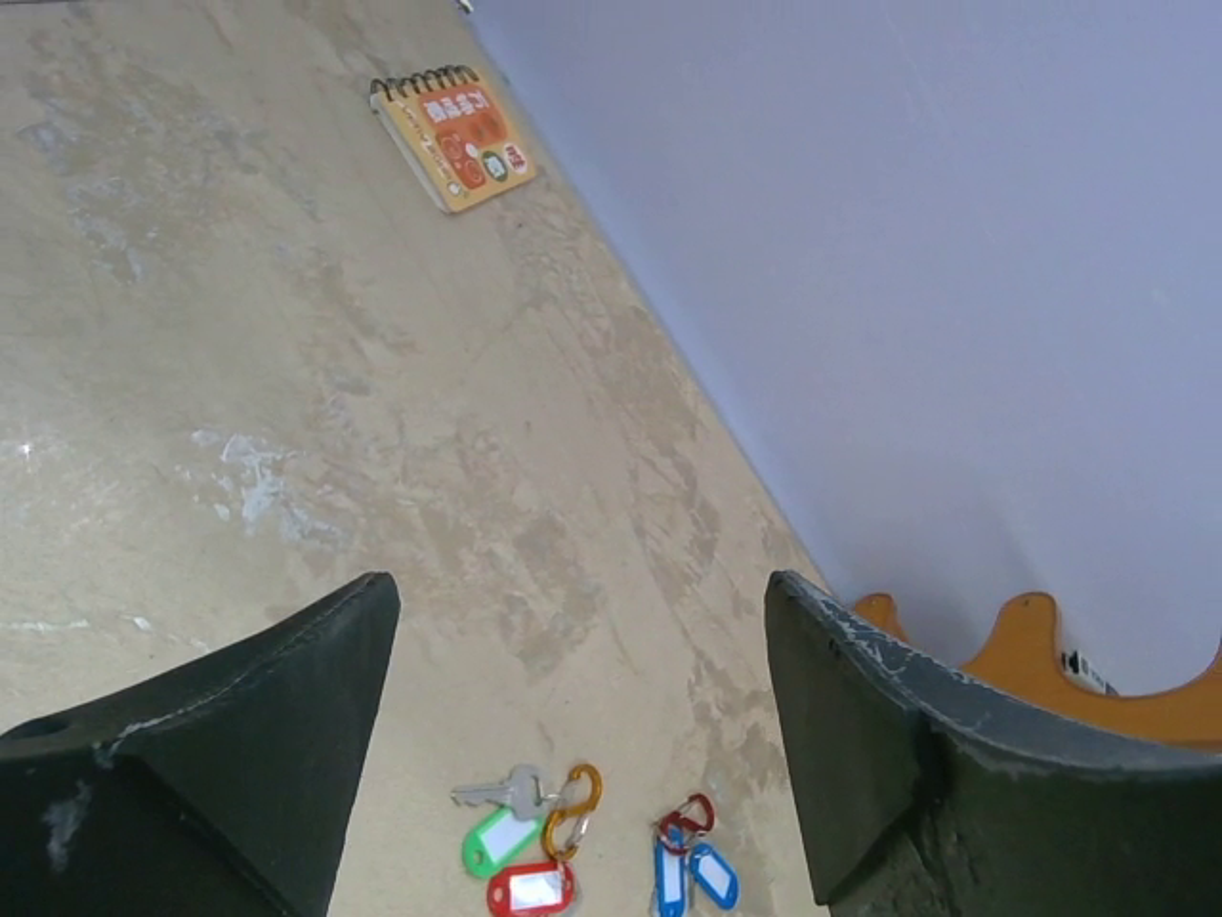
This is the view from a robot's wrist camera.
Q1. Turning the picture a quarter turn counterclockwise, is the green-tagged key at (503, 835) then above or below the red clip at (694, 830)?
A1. Below.

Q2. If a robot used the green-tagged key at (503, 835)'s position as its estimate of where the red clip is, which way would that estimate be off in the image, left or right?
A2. Left.

